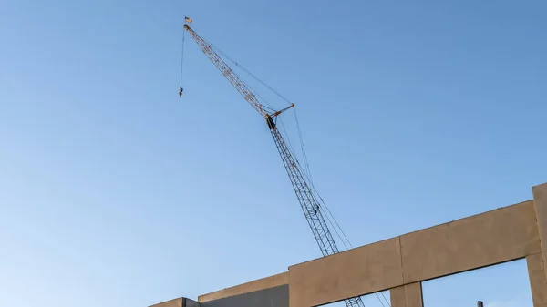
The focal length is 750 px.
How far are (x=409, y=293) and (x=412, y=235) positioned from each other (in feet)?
7.24

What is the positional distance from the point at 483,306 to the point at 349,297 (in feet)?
18.7

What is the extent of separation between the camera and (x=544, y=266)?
80.7ft

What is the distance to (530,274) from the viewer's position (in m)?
25.0

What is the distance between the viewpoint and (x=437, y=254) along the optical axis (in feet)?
90.6

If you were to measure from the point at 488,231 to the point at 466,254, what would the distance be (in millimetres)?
1144

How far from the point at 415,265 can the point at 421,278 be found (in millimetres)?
582

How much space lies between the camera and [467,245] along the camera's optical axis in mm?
26938

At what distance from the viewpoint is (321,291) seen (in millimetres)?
30875

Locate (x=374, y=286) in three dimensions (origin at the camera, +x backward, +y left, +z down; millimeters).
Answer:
(-29047, -3878, 5124)

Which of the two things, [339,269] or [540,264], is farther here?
[339,269]

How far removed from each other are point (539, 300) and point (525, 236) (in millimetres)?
2232

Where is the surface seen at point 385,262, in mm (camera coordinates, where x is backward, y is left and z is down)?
(-29125, -4310, 4222)

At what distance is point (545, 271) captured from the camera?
24.5m

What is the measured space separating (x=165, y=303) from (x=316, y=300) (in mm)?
9636

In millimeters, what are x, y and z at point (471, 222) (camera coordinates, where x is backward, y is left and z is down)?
(-27094, -7119, 2488)

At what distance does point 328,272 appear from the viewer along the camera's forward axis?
101 feet

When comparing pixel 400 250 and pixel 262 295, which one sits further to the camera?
pixel 262 295

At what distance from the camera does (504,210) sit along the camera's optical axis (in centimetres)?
2636

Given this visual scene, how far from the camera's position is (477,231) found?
88.0 feet

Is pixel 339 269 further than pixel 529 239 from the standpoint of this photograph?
Yes
